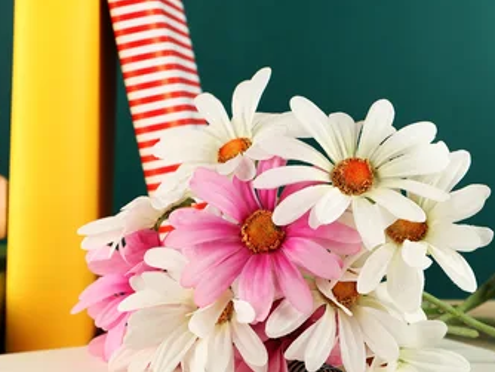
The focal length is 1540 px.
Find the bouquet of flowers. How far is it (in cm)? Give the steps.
Position in the image: (285, 249)
Edges: (86, 288), (480, 208)
Size in pixels = √((480 − 86)² + (288 − 208)²) = 402 px
Actual size ≈ 20.3 cm
Distance = focal length × actual size / size in pixels = 1540 × 20.3 / 402 = 77.8 cm
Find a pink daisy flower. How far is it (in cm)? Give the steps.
Position in the image: (252, 245)
Edges: (171, 221), (338, 268)
Size in pixels = √((338 − 171)² + (268 − 221)²) = 173 px
Actual size ≈ 8.7 cm
Distance = focal length × actual size / size in pixels = 1540 × 8.7 / 173 = 77.4 cm
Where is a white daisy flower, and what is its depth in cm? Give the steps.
Position in the image: (356, 169)
Edges: (257, 178), (445, 165)
Size in pixels = √((445 − 257)² + (178 − 165)²) = 188 px
Actual size ≈ 9.5 cm
Distance = focal length × actual size / size in pixels = 1540 × 9.5 / 188 = 77.8 cm
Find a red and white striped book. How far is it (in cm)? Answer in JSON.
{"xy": [153, 55], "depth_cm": 98.4}
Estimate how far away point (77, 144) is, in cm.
94.4
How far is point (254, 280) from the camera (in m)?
0.76
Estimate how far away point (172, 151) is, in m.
0.82
